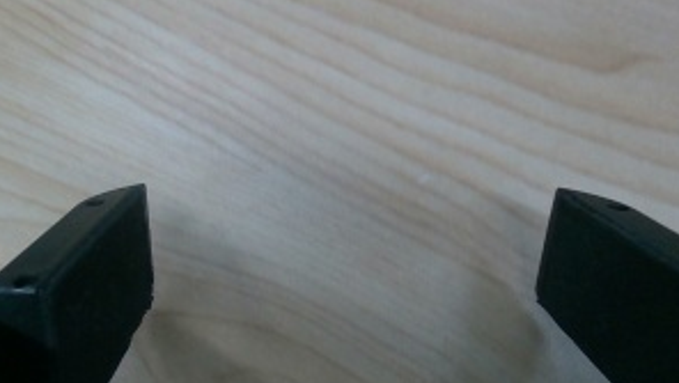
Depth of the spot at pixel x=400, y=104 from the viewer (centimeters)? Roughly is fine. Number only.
13

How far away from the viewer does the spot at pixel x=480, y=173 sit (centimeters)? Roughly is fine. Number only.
13

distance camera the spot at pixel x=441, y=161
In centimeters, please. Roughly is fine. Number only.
13

